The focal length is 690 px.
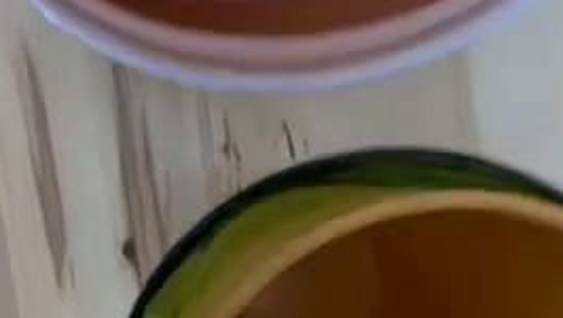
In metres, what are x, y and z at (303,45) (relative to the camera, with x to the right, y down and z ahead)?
(0.004, -0.027, 0.173)

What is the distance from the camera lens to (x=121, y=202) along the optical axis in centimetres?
26.1

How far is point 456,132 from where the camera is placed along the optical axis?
268mm

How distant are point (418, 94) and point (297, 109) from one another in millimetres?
43

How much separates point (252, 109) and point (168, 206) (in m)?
0.048

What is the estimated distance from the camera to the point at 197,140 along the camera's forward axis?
262 millimetres

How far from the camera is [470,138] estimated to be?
26.8 cm

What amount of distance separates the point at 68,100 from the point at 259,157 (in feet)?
0.248

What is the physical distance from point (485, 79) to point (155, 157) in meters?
0.121

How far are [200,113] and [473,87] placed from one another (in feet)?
0.320

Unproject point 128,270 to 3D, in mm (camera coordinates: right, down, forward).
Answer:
(-60, 43, 263)

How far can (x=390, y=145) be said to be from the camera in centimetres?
26.6

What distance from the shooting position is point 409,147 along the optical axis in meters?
0.267

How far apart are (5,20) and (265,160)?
0.112 metres

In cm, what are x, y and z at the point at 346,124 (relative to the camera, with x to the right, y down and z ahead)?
(2.2, -1.2, 26.5)

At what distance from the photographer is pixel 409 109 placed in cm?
26.6

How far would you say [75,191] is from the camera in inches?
10.24

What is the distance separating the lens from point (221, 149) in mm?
263
